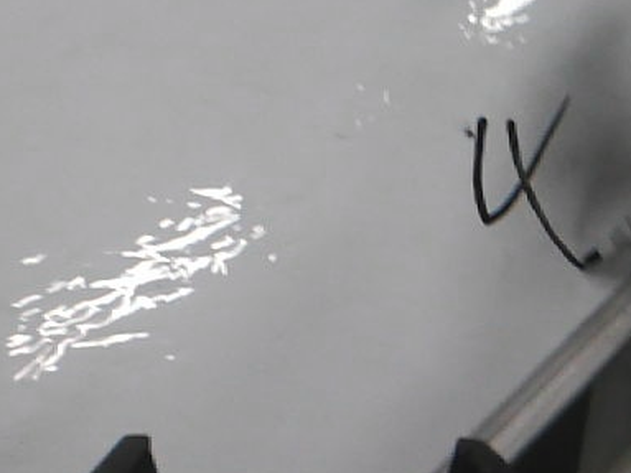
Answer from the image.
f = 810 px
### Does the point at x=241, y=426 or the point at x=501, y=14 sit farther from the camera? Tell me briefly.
Farther: the point at x=501, y=14

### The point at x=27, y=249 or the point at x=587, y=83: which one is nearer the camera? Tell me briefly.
Pretty sure it's the point at x=27, y=249.

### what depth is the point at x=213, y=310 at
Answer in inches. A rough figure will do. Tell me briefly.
It's about 10 inches away.

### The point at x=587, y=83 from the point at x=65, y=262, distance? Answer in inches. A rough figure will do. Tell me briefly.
Around 9 inches, point to point.

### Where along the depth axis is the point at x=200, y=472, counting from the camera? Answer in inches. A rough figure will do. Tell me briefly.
Depth: 10 inches.

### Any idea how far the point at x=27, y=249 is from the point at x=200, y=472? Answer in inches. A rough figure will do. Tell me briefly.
My estimate is 3 inches.

